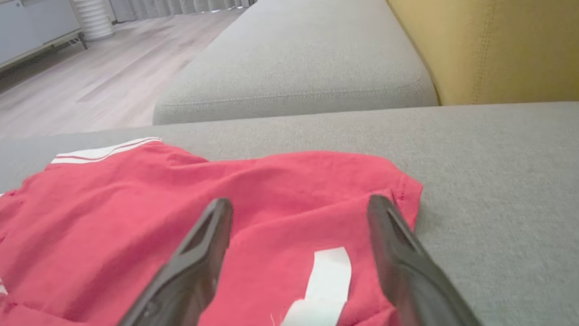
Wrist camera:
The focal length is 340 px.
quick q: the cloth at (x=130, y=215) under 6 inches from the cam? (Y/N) N
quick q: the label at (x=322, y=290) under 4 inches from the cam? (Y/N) N
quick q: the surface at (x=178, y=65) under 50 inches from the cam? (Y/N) N
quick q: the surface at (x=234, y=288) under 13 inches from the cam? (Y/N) Y
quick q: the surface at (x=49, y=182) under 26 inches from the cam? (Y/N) Y
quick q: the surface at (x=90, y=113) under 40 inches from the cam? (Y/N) N
